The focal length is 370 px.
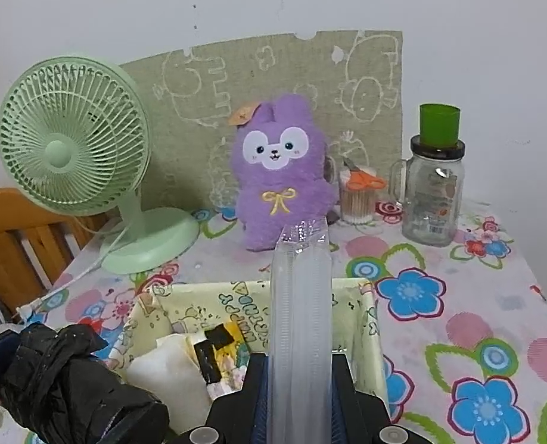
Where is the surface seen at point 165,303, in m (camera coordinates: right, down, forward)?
(-0.096, 0.071, 0.311)

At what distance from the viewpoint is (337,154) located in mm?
576

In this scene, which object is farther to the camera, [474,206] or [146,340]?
[474,206]

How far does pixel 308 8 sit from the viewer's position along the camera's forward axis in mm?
470

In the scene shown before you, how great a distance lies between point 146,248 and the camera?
525 mm

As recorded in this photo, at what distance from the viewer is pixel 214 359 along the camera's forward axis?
26.0 centimetres

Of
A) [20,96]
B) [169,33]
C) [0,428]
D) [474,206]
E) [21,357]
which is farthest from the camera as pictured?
[474,206]

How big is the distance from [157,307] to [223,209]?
0.349m

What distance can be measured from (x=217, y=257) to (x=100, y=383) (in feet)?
1.331

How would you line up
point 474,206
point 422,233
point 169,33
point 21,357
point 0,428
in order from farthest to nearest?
point 474,206 → point 169,33 → point 422,233 → point 0,428 → point 21,357

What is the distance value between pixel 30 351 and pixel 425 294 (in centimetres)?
38.7

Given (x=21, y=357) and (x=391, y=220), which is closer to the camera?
(x=21, y=357)

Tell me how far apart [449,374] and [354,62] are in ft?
1.429

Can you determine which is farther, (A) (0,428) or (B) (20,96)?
(B) (20,96)

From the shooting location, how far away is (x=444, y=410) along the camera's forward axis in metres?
0.260

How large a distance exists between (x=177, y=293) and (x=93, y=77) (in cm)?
25.9

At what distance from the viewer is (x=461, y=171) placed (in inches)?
16.63

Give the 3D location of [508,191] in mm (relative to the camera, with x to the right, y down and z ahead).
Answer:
(409, -66, 549)

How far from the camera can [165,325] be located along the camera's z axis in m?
0.315

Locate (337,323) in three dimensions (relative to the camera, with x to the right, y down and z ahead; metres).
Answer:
(0.054, 0.086, 0.301)

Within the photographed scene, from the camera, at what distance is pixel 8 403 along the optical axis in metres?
0.115

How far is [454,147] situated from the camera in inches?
16.09

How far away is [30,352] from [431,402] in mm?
301
